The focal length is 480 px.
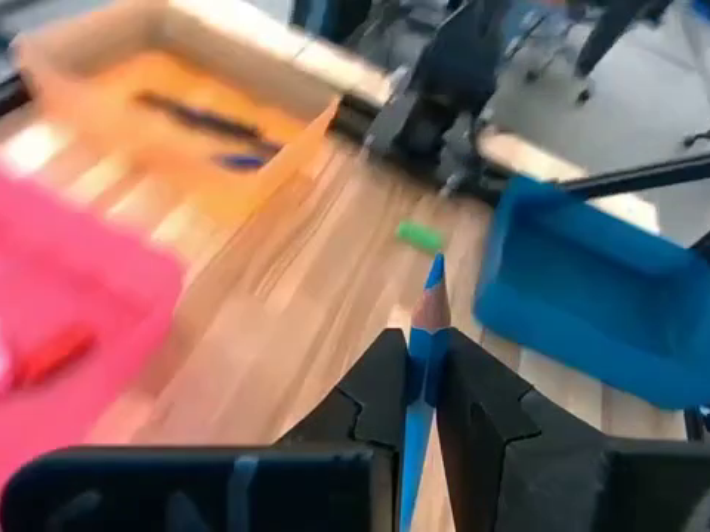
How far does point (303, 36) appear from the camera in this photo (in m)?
0.710

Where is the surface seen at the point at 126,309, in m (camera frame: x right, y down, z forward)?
(-0.178, 0.034, 0.382)

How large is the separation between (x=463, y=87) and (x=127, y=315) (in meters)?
0.385

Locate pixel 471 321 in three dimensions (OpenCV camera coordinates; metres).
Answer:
(0.114, 0.054, 0.465)

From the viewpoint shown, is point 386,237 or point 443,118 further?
point 443,118

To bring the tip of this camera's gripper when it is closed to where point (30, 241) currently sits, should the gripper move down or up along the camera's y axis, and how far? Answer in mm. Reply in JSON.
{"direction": "up", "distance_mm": 40}

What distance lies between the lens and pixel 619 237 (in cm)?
53.3

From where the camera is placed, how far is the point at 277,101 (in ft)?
1.898

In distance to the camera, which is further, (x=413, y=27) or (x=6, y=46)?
(x=413, y=27)

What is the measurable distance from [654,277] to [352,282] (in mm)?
370

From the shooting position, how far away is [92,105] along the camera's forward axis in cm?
44.3

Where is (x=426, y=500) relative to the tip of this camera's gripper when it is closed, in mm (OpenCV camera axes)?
(38, 153, 240)

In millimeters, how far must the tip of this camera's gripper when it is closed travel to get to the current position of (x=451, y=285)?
388

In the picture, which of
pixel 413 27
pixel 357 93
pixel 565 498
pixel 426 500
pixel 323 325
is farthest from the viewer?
pixel 413 27

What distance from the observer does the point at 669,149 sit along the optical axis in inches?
103.44

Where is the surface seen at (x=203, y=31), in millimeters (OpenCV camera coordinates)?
(-177, -275, 570)

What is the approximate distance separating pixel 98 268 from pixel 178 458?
401 mm

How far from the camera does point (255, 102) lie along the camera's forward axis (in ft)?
1.911

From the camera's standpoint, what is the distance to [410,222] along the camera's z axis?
1.737 ft

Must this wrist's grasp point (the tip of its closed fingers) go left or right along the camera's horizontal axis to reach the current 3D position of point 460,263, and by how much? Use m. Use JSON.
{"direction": "right", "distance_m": 0.098}

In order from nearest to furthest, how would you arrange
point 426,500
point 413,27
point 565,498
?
point 565,498 → point 426,500 → point 413,27

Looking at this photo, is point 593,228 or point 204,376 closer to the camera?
point 204,376

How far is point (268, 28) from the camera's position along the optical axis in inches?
27.35

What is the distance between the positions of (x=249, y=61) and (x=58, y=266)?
31.7 cm

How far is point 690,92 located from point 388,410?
4.148 metres

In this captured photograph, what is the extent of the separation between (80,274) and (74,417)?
11.9cm

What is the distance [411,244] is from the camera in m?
0.509
